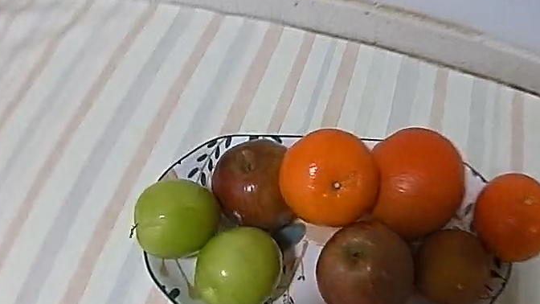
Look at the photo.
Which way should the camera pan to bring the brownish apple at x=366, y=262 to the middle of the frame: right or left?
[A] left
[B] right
[B] right
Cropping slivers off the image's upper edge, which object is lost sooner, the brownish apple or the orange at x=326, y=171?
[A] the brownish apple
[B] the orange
[B] the orange
